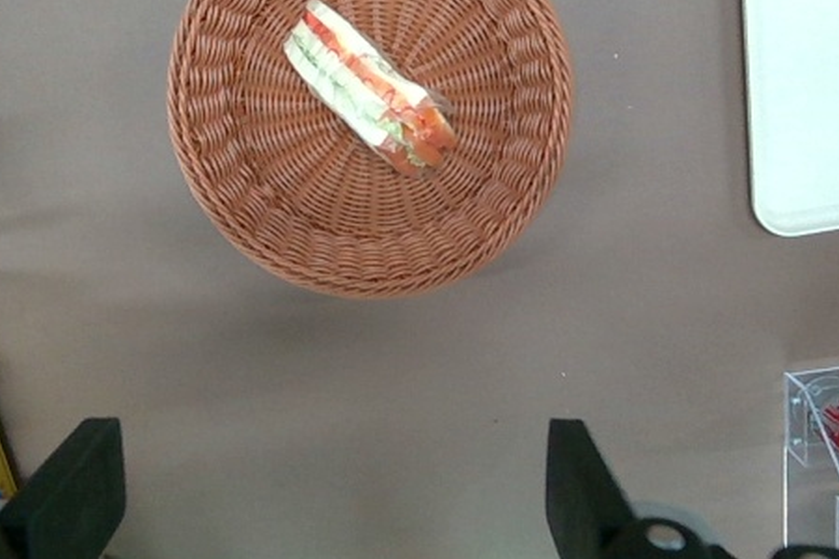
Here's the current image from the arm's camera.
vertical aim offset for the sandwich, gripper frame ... up by 7.3 cm
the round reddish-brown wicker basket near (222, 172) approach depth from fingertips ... 39.9 cm
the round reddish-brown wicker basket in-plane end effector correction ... left by 11.7 cm / up by 0.8 cm
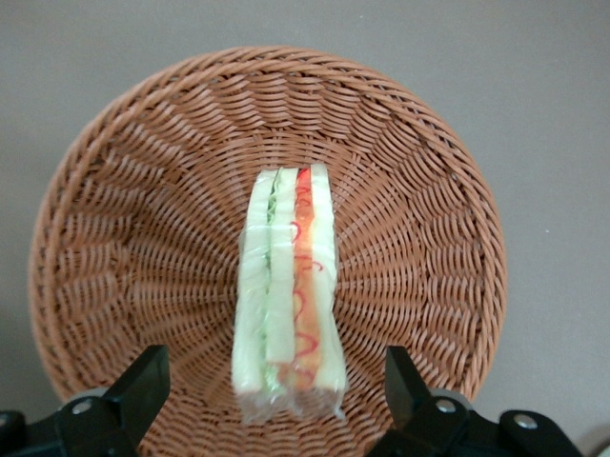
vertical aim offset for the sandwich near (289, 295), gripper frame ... up by 2.2 cm
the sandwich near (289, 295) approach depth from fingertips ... 1.2 cm
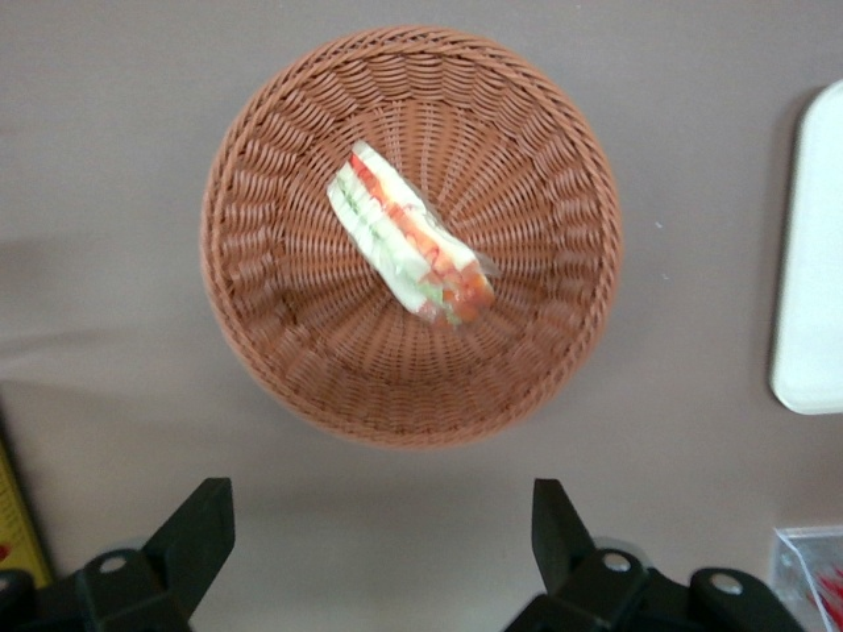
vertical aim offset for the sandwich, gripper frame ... up by 7.0 cm
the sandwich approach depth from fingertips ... 14.5 cm
